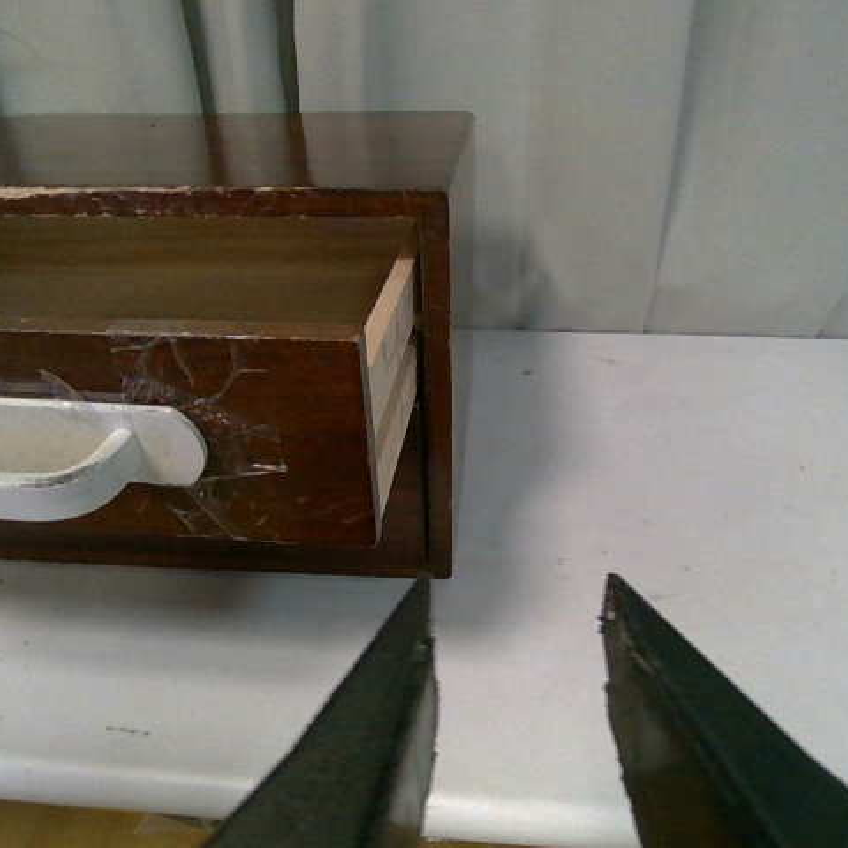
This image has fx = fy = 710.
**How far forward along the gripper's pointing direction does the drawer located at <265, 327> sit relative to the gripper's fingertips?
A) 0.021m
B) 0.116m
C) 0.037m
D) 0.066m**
B

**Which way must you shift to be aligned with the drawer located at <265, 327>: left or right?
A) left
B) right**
A

